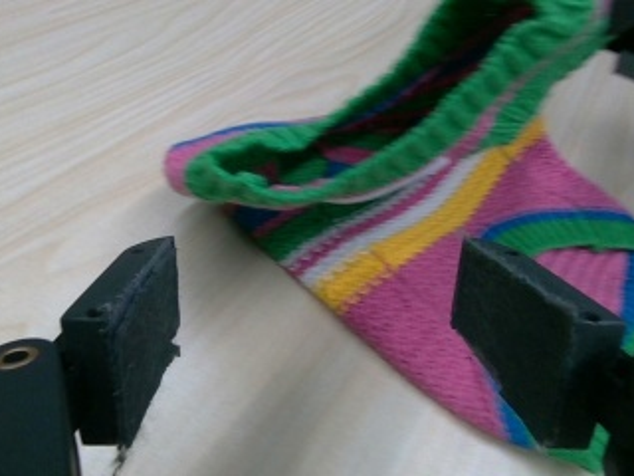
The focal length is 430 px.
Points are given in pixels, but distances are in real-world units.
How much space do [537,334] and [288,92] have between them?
220mm

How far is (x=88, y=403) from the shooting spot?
6.6cm

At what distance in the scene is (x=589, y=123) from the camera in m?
0.304

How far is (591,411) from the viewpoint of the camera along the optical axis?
7.2cm

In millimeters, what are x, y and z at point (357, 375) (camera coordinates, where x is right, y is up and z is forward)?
(14, -50, 158)

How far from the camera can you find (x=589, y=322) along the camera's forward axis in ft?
0.226

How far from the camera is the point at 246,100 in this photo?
249mm

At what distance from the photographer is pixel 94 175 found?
0.626 feet

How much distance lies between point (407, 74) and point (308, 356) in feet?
0.336

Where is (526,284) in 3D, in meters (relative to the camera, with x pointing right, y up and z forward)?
(0.037, -0.008, 0.080)

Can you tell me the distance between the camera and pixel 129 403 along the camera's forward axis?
0.069 metres

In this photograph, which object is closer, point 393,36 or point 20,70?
point 20,70

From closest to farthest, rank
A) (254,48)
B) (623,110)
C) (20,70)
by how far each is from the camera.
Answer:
1. (20,70)
2. (254,48)
3. (623,110)

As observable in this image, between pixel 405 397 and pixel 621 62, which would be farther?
pixel 621 62

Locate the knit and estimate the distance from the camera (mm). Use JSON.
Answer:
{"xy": [456, 189], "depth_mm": 218}

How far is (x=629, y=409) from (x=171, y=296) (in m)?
0.082

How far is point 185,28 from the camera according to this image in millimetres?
287

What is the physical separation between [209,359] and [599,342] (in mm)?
118
